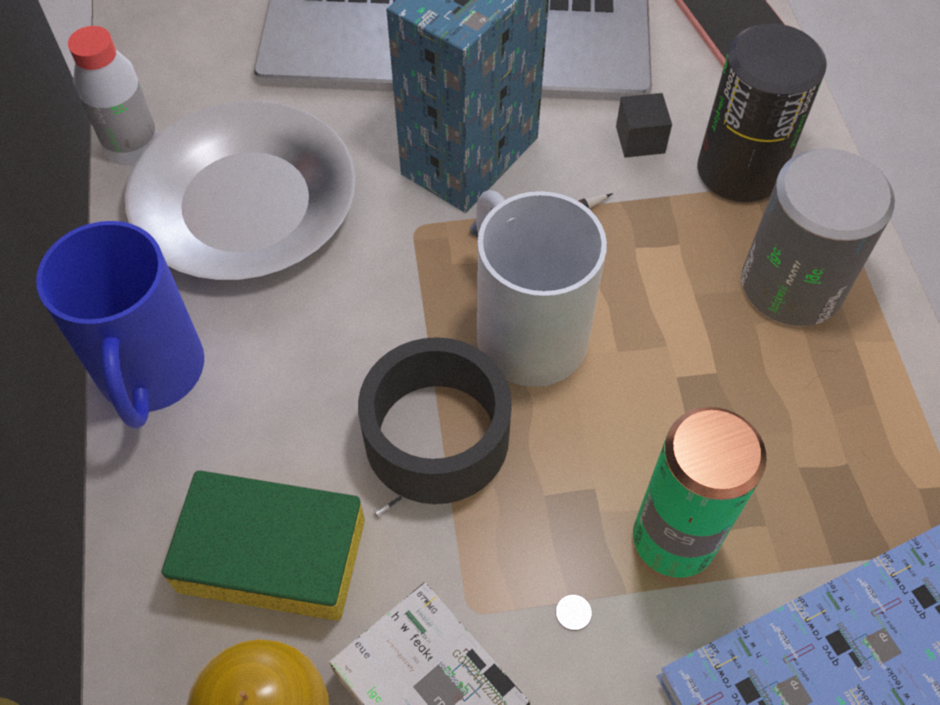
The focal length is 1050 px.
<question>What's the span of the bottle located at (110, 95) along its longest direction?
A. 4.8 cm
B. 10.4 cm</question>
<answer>B.</answer>
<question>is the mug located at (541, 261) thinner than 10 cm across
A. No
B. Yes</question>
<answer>B.</answer>
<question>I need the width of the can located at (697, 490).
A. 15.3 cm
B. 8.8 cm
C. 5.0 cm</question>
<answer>C.</answer>
